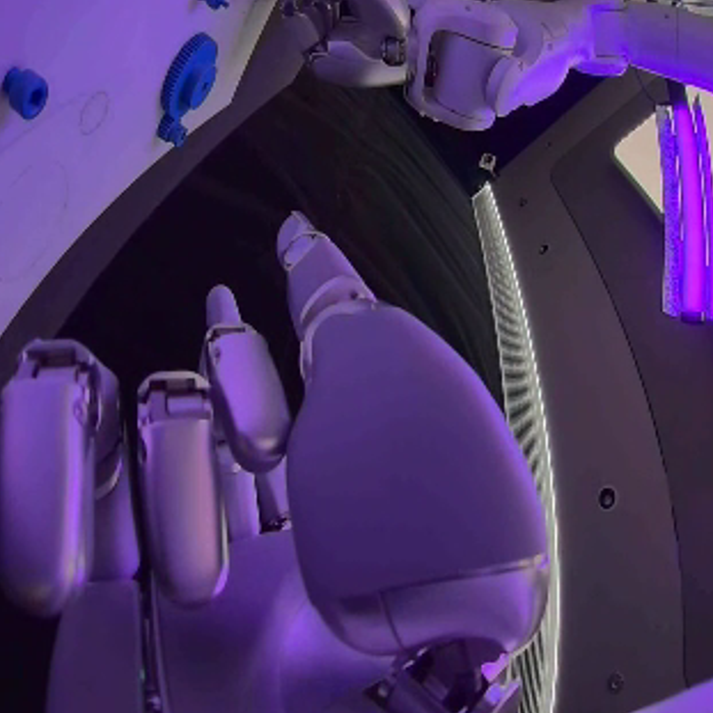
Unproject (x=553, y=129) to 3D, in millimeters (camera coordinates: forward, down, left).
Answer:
(2356, -1679, -1938)

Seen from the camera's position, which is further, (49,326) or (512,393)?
(512,393)

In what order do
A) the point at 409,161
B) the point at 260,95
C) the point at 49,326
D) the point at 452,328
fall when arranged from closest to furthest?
the point at 49,326, the point at 260,95, the point at 452,328, the point at 409,161

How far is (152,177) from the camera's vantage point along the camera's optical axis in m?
0.259

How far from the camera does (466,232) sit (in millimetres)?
2323

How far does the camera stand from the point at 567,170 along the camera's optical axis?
207.3cm

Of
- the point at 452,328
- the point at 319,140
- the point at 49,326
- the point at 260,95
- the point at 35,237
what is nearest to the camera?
the point at 35,237

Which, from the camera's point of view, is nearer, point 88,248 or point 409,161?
point 88,248

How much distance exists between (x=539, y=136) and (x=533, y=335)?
186.4cm

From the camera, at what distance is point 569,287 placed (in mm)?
1727

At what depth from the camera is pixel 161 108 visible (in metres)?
0.185

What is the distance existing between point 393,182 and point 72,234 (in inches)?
67.23

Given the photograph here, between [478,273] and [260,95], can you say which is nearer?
[260,95]

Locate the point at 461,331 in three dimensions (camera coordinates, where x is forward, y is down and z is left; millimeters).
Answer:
(1607, -105, -562)

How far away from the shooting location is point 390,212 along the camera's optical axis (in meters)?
1.487

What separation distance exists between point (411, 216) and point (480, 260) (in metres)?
0.956

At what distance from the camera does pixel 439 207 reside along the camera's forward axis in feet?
6.737

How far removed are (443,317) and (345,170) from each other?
2.390 ft

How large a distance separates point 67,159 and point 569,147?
315.6 centimetres

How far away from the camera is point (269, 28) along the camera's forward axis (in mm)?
294

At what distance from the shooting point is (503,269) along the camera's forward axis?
2.198 m

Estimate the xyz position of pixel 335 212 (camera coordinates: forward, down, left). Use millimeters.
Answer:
(1134, -444, 72)

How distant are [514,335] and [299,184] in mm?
1538
